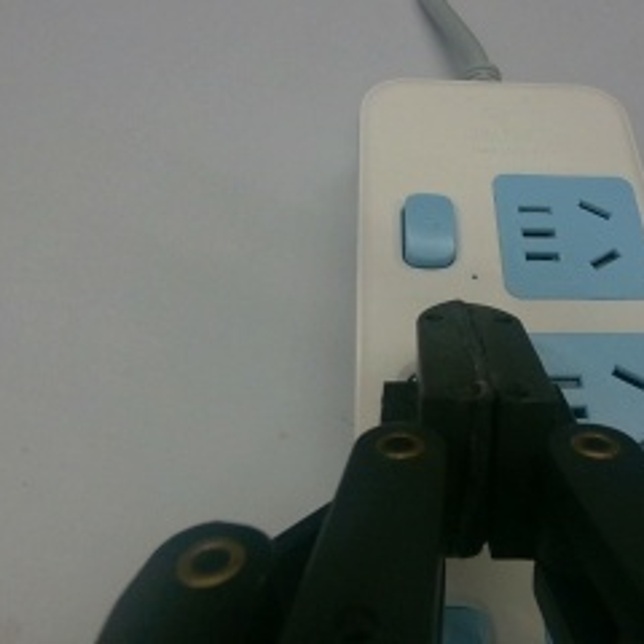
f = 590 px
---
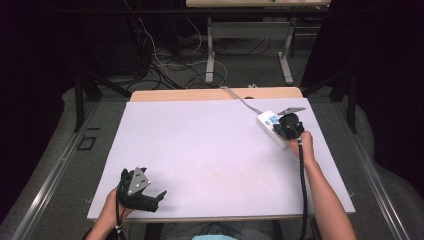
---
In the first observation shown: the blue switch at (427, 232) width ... 1.1 cm.
